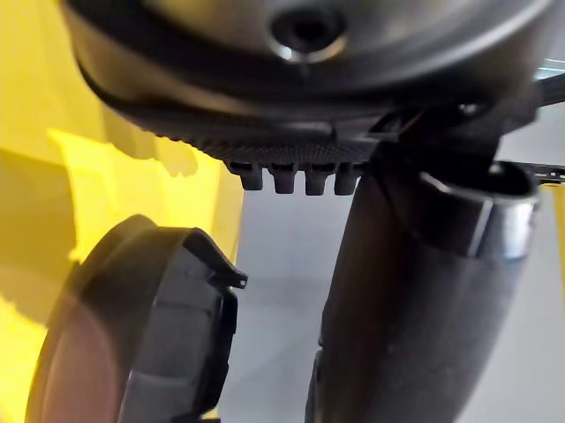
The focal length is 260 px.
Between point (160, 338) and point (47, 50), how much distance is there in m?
0.17

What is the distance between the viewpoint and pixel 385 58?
1.65 inches

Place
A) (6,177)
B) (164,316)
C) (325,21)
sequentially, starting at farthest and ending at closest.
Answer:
(164,316)
(6,177)
(325,21)

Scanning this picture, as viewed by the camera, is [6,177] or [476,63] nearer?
[476,63]

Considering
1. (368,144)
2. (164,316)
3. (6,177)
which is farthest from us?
(164,316)

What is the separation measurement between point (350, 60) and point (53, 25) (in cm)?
14.2

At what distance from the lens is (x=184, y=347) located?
0.719 ft

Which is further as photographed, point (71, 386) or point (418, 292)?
point (71, 386)

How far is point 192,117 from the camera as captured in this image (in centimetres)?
5.3

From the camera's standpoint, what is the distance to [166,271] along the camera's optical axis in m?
0.12

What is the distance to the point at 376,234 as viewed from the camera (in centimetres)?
5.4

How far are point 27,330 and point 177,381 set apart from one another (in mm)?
131

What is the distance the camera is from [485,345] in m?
0.05

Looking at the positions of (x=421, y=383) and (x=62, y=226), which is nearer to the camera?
(x=421, y=383)

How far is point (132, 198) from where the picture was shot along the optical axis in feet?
0.58

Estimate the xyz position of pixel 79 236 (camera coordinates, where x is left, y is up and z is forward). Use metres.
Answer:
(0.109, -0.006, 0.133)

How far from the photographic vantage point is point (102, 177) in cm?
14.7

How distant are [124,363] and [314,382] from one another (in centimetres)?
8.6

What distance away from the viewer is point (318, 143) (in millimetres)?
63

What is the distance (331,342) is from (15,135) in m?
0.14

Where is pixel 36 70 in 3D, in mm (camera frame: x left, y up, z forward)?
(105, 63, 104)

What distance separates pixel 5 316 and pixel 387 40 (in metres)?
0.15

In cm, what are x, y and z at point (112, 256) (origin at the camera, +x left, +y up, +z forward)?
(10.1, -1.7, 14.6)
